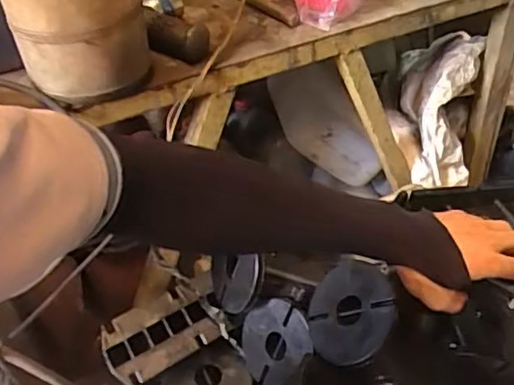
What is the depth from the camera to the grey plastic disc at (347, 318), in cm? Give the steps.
Opposite edges: (351, 258), (351, 366)
Real span across the view ≈ 12.2 cm
Span in pixels = 366 - 258 = 108 px
Focal length ≈ 590 px
Depth = focal length × real span / span in pixels = 590 × 12.2 / 108 = 66.6 cm
